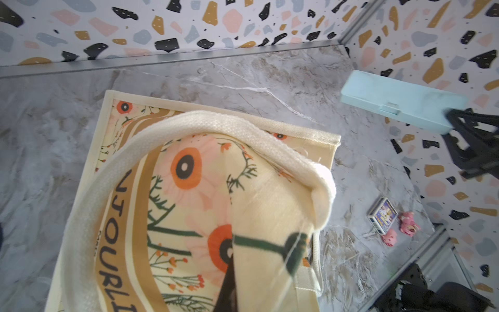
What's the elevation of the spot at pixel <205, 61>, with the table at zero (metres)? It's 0.000 m up.
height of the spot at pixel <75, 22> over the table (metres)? Its height is 0.062 m.
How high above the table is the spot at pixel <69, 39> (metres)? Its height is 0.030 m.
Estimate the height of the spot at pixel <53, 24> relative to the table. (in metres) Its height is 0.059 m.
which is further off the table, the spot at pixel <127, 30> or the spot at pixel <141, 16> The spot at pixel <141, 16> is higher.
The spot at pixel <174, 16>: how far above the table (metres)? Its height is 0.071 m.
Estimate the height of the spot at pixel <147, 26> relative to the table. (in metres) Its height is 0.051 m.
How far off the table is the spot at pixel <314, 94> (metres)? Its height is 0.000 m.
